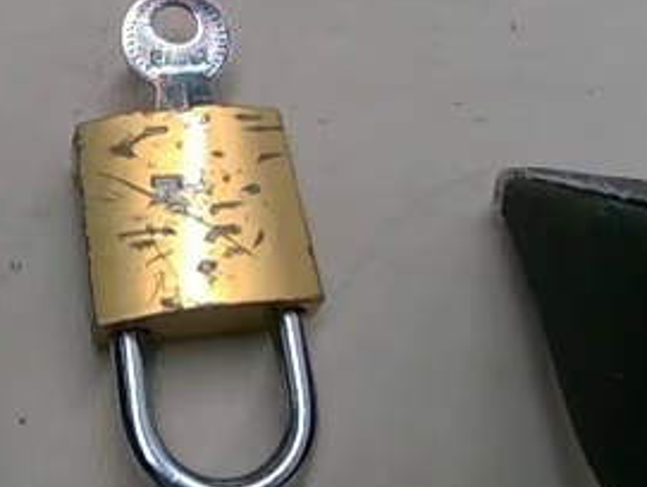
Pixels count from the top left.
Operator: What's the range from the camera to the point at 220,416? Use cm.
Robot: 9.8
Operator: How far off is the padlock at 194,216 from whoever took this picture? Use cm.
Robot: 9.6
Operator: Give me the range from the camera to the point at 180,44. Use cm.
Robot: 10.9
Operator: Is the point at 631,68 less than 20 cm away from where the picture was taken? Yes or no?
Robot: Yes
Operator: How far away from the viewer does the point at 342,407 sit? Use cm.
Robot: 10.0
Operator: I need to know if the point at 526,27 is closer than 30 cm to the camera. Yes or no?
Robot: Yes
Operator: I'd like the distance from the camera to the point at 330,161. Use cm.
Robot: 11.1
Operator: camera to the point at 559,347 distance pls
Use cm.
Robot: 9.2
